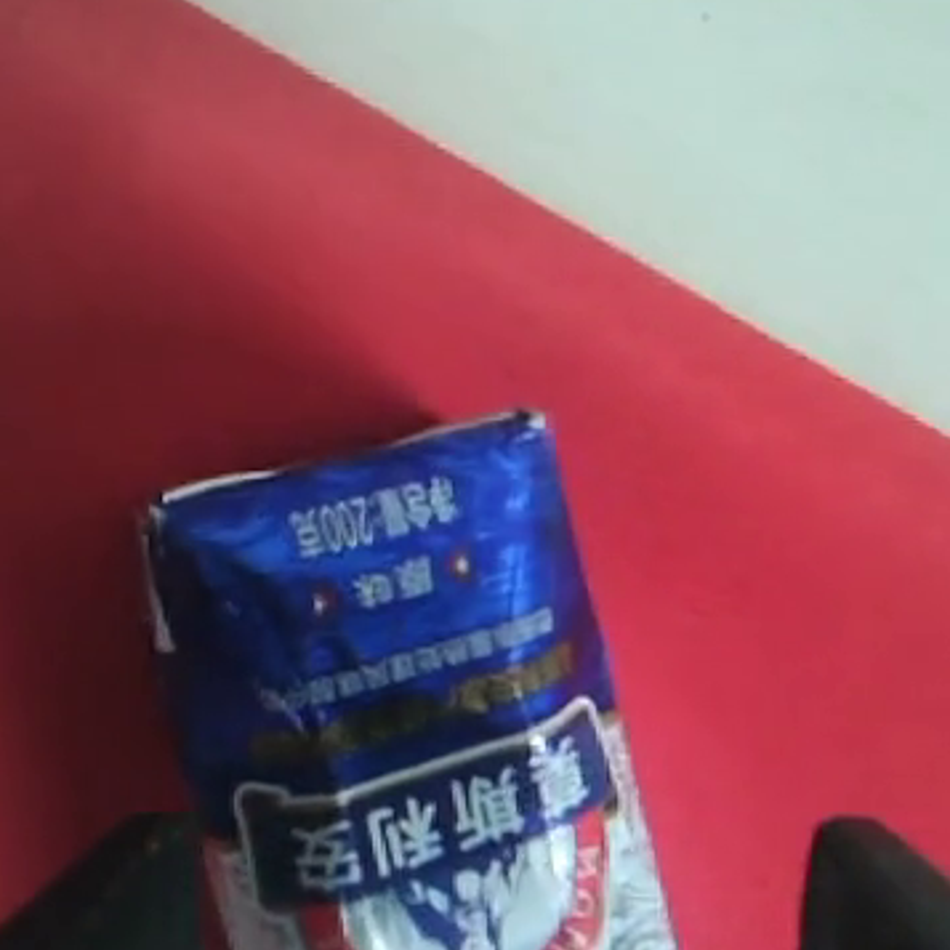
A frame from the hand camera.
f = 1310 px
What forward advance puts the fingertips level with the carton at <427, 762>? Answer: About 2.0 centimeters along the axis.
